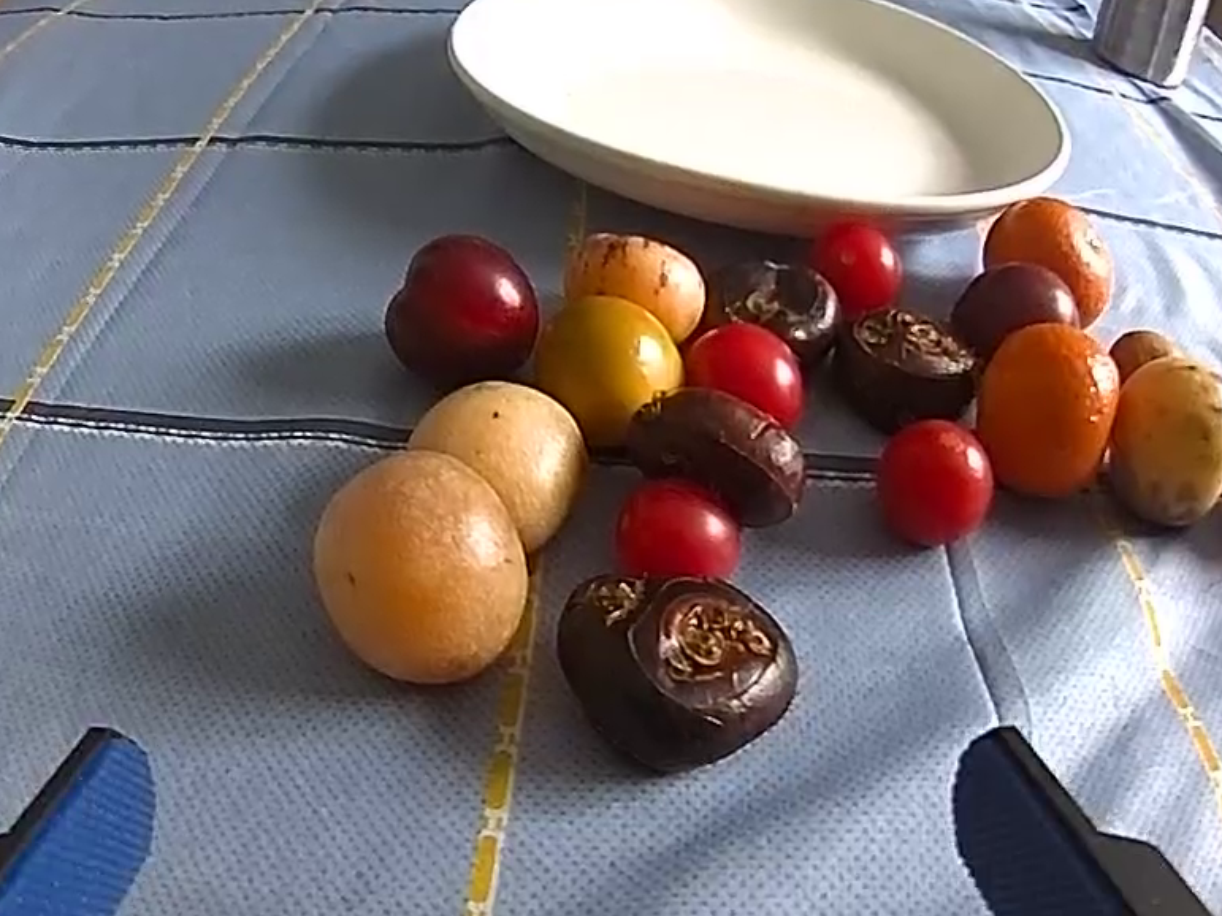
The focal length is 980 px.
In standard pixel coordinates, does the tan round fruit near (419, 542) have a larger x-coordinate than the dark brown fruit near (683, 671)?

no

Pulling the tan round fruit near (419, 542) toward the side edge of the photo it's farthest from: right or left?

right

